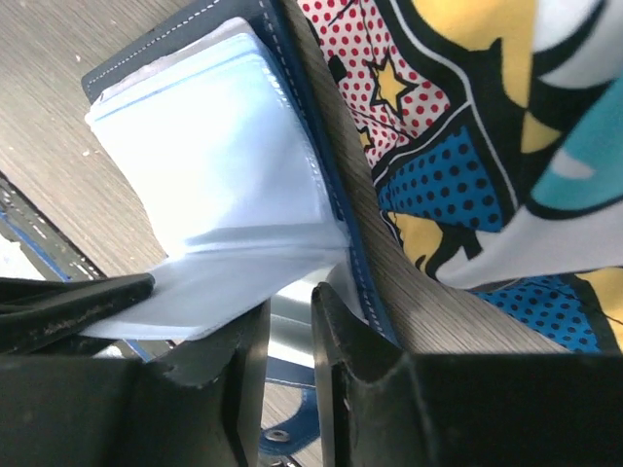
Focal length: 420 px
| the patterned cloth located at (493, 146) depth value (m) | 0.079 |
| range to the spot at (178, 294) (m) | 0.135 |
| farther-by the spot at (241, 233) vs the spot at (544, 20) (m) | 0.092 |
